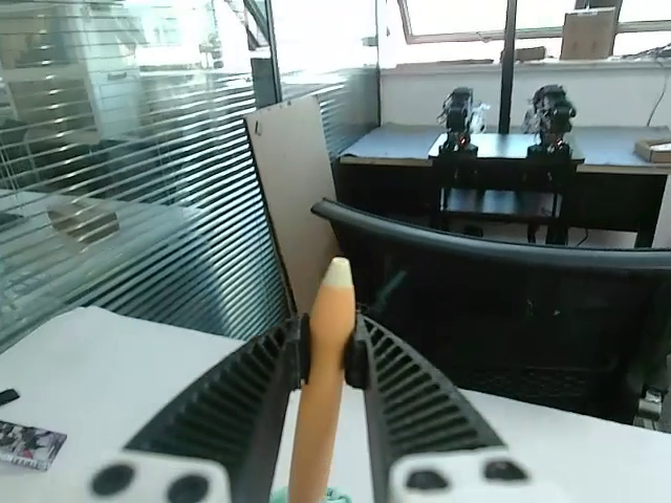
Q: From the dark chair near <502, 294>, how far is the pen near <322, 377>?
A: 0.495 meters
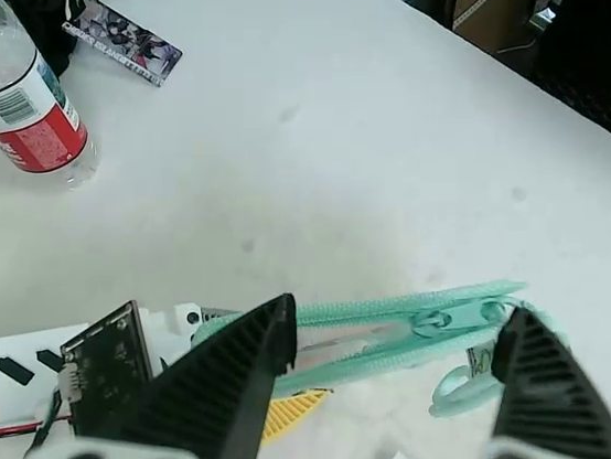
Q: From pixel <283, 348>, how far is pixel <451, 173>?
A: 0.334 meters
